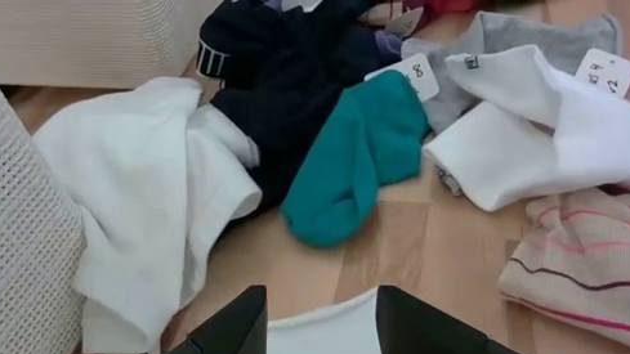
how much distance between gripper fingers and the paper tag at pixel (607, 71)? 12.7 inches.
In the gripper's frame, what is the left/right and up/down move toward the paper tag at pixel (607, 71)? Right 8.8 inches and up 2.6 inches.
